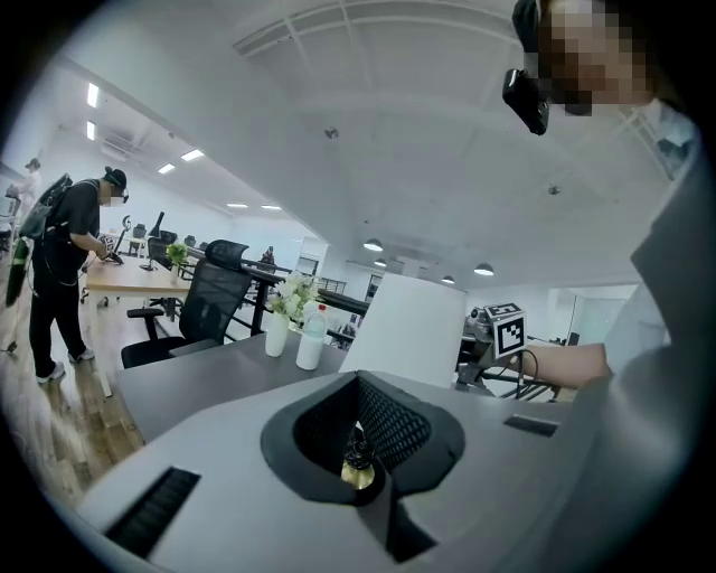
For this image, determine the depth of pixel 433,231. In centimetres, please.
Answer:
Estimated at 487.6 centimetres.
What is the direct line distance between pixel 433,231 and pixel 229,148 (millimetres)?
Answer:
Close to 5242 millimetres.
